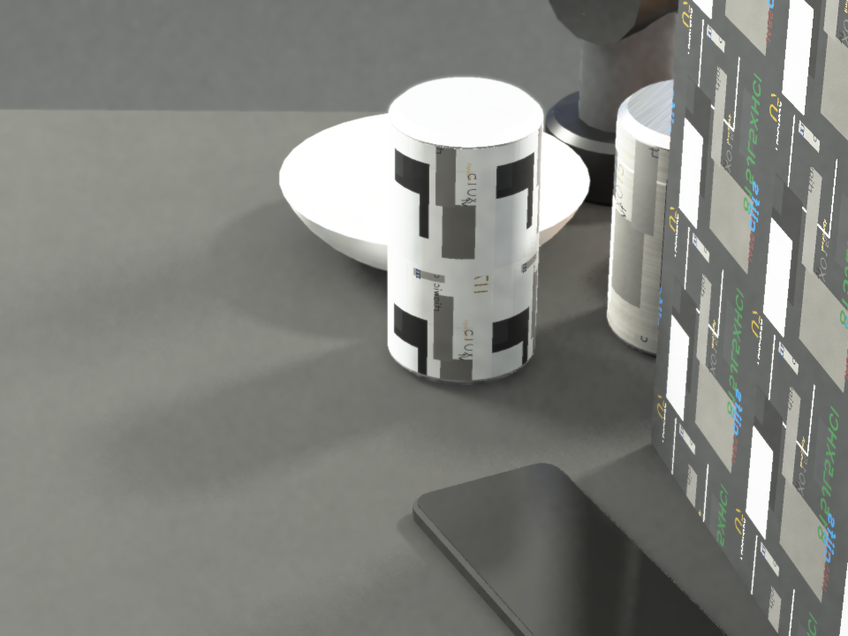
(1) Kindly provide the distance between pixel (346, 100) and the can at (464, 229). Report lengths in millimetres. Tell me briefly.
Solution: About 1962 mm.
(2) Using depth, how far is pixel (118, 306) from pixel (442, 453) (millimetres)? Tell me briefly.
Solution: ~195 mm
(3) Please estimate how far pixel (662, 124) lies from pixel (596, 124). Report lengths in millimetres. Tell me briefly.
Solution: Best guess: 173 mm.
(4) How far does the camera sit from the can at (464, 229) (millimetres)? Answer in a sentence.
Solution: Its depth is about 1067 mm.
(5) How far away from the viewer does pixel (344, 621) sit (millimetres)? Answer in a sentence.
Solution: I'd say 957 mm.
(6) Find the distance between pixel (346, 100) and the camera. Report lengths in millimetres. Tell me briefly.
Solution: 3013 mm from the camera.
